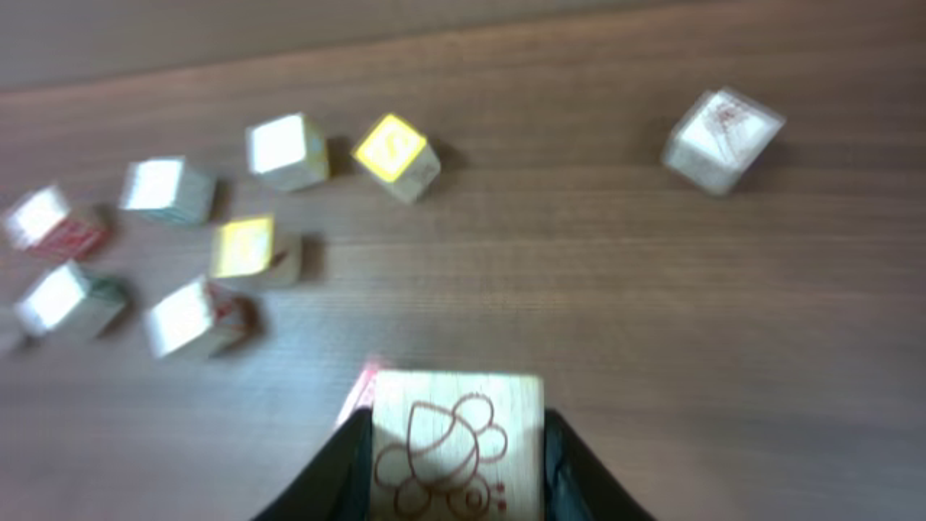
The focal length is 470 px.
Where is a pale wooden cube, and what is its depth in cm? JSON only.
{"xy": [197, 323], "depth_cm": 24.7}
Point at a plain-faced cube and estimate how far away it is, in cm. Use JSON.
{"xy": [287, 151], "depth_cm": 26.4}
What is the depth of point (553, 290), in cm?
24.1
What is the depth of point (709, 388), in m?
0.214
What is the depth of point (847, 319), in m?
0.209
